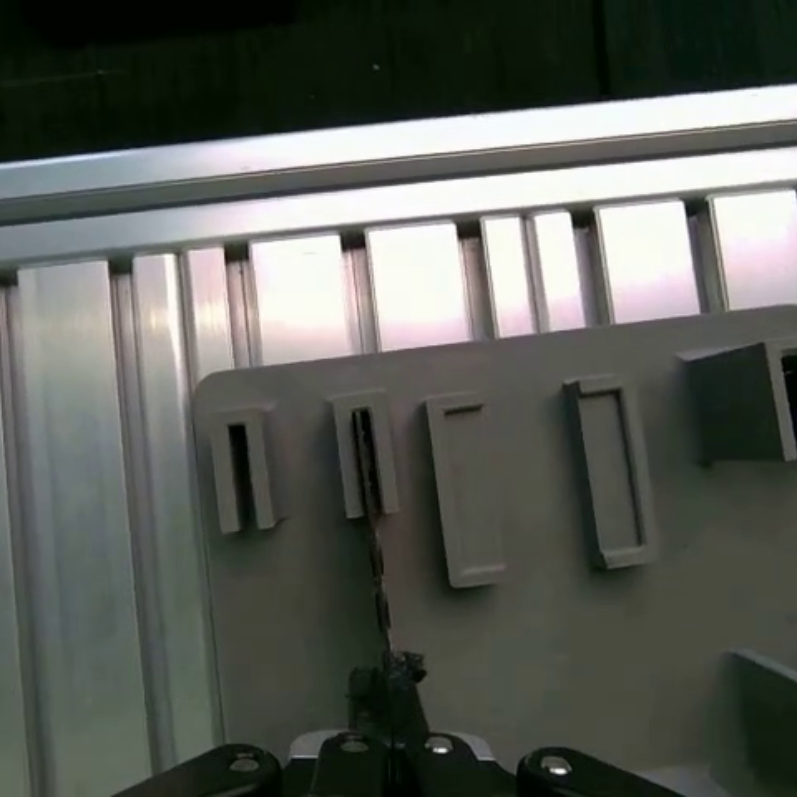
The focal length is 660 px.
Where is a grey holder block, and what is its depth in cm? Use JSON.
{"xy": [774, 399], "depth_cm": 17.5}
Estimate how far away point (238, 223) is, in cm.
22.1
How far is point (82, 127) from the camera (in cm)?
103.3
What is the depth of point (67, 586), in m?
0.213
